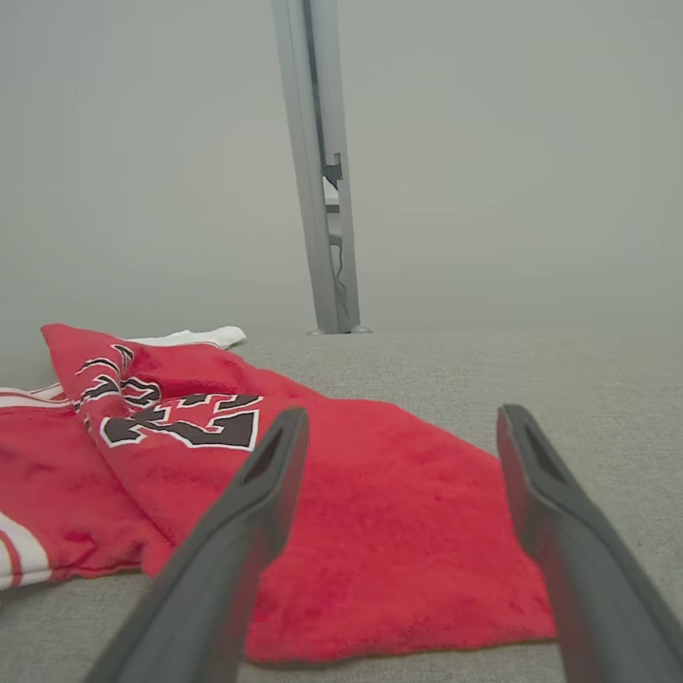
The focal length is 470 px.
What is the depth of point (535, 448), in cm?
9.2
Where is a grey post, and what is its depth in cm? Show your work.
Position in the image: (312, 171)
Endpoints: (295, 168), (344, 163)
Apparent size = √((344 − 295)² + (168 − 163)²) = 49 px
Actual size ≈ 6.8 cm
Distance = focal length × actual size / apparent size = 470 × 6.8 / 49 = 65.2 cm
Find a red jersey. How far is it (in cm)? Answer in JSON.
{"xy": [378, 531], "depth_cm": 21.0}
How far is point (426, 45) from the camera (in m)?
0.573
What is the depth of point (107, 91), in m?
0.608
